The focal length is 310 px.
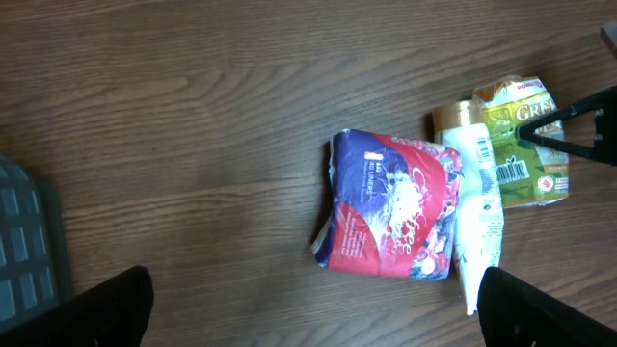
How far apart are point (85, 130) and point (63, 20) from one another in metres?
0.122

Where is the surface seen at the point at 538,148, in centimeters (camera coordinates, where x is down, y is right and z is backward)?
(-2.6, 23.2, -31.6)

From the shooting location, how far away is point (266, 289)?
0.328 meters

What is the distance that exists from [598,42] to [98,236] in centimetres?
61.3

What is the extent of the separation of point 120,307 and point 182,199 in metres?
0.268

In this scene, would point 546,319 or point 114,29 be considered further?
point 114,29

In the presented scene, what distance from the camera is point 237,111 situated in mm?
338

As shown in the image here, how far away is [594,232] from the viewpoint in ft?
1.182

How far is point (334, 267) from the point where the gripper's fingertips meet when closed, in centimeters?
19.8

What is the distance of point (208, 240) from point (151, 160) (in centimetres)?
10.3

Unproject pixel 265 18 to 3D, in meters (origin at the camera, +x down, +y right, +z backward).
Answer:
(-0.174, -0.051, -0.348)

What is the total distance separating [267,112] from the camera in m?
0.341

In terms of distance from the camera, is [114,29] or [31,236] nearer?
[31,236]

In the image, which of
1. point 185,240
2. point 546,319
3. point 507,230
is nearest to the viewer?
point 546,319

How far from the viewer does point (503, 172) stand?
324mm

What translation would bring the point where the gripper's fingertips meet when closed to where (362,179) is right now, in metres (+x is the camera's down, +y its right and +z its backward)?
(-0.029, 0.047, -0.188)

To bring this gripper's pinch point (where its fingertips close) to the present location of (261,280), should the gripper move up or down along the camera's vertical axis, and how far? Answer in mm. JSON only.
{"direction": "down", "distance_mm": 77}

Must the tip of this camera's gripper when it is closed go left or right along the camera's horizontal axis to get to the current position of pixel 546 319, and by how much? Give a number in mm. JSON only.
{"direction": "right", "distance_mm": 50}

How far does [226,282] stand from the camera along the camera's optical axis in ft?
1.068

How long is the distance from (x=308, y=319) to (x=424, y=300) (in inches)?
5.07

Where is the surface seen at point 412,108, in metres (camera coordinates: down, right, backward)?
(-0.075, 0.114, -0.354)

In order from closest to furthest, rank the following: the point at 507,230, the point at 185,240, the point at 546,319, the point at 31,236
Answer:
the point at 546,319 < the point at 31,236 < the point at 185,240 < the point at 507,230

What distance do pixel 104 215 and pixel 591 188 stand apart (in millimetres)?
545

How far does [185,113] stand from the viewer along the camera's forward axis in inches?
13.15

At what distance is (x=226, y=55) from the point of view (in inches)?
13.44

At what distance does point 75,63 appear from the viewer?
32.9 cm

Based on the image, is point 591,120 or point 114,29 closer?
point 114,29
